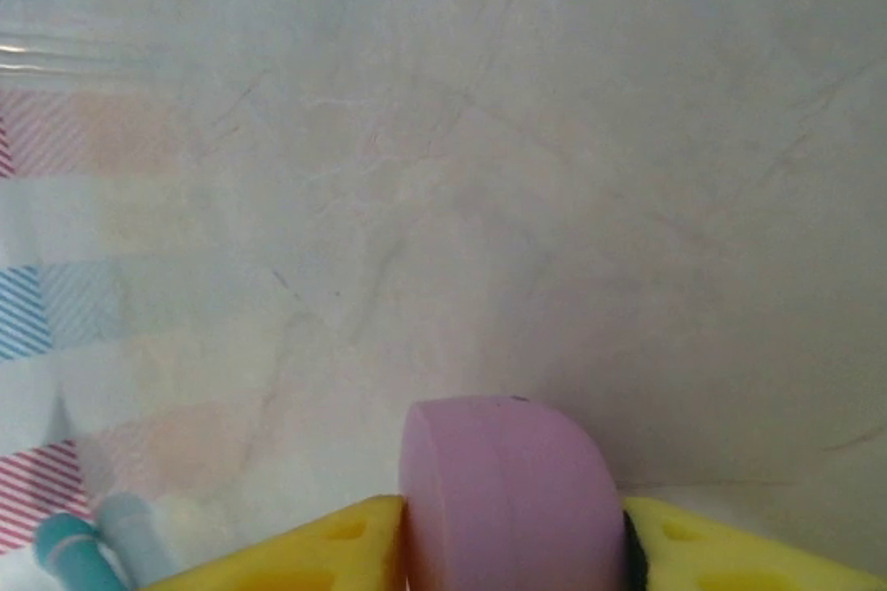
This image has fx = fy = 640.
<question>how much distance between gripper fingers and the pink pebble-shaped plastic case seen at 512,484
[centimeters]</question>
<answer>Approximately 1.7 cm</answer>
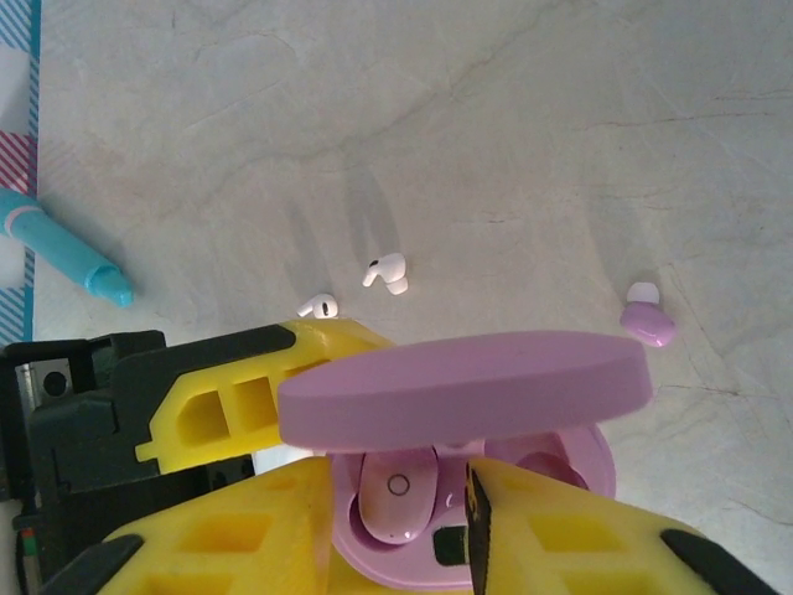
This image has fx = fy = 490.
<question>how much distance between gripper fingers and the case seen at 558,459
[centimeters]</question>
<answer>Approximately 3.2 cm</answer>
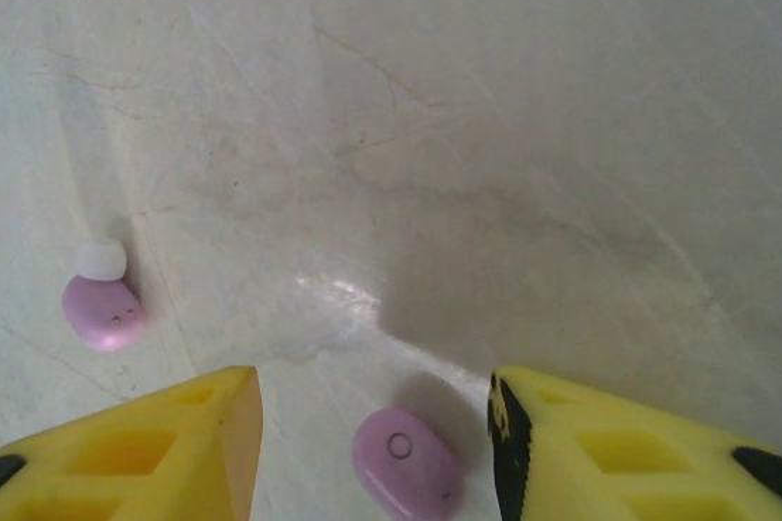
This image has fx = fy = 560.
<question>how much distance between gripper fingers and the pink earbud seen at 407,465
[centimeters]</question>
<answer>Approximately 1.5 cm</answer>
